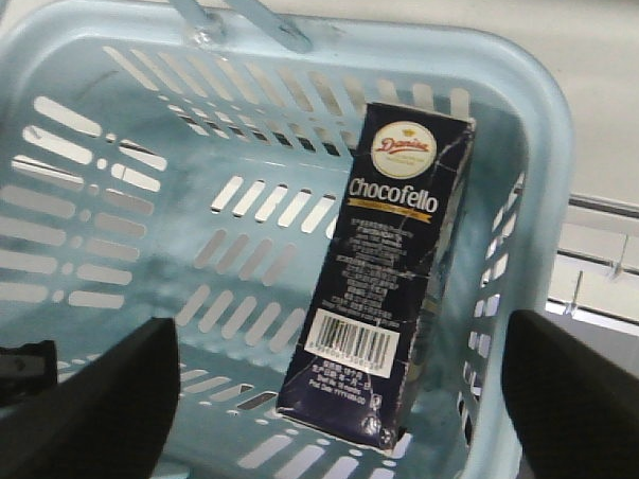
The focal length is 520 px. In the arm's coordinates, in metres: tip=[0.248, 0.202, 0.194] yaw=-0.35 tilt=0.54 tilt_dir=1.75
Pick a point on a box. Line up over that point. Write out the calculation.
Box: pixel (387, 270)
Going straight down, the gripper lands at: (383, 328)
Error right in the picture ~ 0.000 m
Error up in the picture ~ 0.019 m
Picture right, in the arm's axes = (cos(yaw), sin(yaw)) = (cos(-0.35), sin(-0.35)) = (0.939, -0.343)
Picture up, in the arm's axes = (-sin(yaw), cos(yaw)) = (0.343, 0.939)
Move = error right * picture right + error up * picture up = 0.000 * (0.939, -0.343) + 0.019 * (0.343, 0.939) = (0.007, 0.018) m
New position = tip + move = (0.248, 0.202) + (0.007, 0.018) = (0.255, 0.220) m
Length of the move = sqrt(0.007**2 + 0.018**2) = 0.019 m
Lined up before the move (within 0.02 m)? 0.019 < 0.02, so yes
